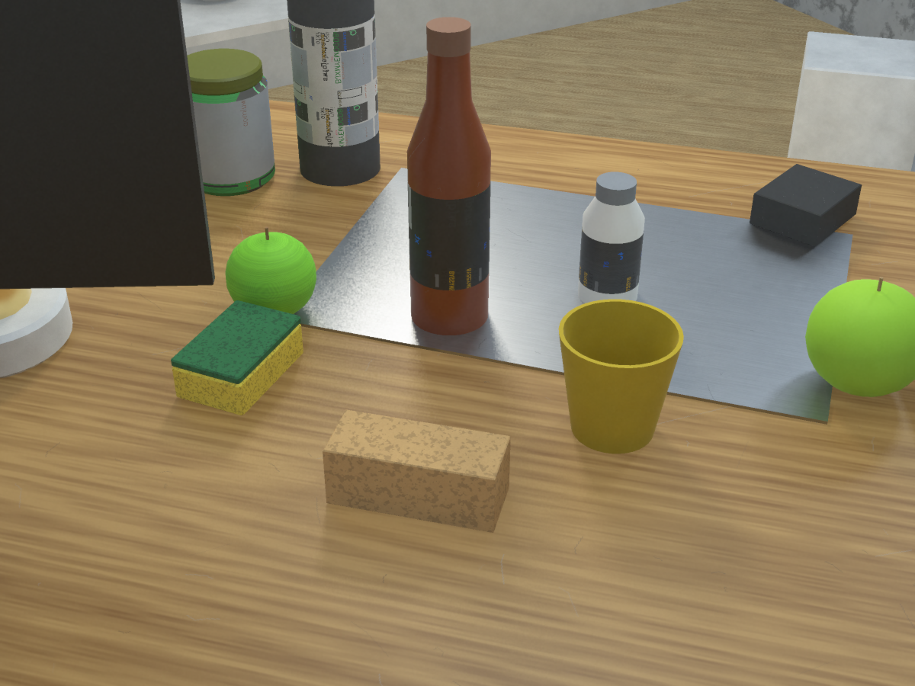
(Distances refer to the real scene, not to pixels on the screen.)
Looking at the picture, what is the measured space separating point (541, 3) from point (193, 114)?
3.191 meters

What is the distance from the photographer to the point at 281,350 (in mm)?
894

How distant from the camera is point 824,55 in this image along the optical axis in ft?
8.425

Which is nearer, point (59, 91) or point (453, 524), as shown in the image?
point (59, 91)

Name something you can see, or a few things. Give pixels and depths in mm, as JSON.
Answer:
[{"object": "sponge", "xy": [237, 357], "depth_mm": 866}, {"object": "jar", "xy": [232, 120], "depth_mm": 1092}]

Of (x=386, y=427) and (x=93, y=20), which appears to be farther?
(x=386, y=427)

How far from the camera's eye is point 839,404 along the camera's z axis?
0.878 metres

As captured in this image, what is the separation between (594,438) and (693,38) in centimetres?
312.1

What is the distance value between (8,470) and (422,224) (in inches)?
12.86

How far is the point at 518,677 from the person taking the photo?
0.675m

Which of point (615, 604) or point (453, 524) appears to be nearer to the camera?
point (615, 604)

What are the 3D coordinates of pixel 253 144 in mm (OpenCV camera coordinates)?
(-182, -177, 1115)

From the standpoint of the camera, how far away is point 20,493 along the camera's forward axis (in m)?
0.799

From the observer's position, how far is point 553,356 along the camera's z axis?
922 millimetres

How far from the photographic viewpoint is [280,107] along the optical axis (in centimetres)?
130.3

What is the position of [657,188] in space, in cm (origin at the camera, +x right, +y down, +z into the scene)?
(18.4, -14.2, 115.0)

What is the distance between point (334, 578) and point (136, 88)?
0.300m

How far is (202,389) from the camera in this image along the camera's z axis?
0.866m
